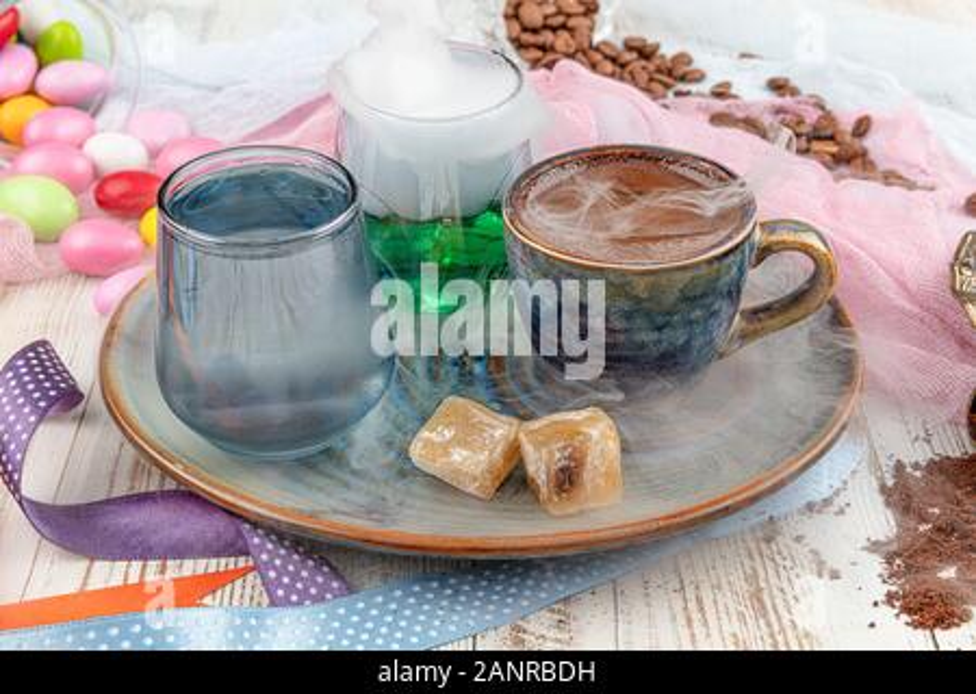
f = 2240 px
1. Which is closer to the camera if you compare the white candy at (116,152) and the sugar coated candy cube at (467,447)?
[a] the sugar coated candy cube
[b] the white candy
[a] the sugar coated candy cube
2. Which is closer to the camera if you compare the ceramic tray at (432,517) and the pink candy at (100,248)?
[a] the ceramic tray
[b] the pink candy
[a] the ceramic tray
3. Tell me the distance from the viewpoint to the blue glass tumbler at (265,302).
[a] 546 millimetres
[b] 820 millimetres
[a] 546 millimetres
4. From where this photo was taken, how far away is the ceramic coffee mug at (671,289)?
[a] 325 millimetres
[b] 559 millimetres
[b] 559 millimetres
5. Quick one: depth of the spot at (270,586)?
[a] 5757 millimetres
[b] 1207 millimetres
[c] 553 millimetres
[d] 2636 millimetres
[c] 553 millimetres
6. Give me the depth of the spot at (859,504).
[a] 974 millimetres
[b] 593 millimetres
[b] 593 millimetres
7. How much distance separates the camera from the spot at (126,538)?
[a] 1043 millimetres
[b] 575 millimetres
[b] 575 millimetres
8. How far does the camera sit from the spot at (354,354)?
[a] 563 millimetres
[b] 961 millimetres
[a] 563 millimetres
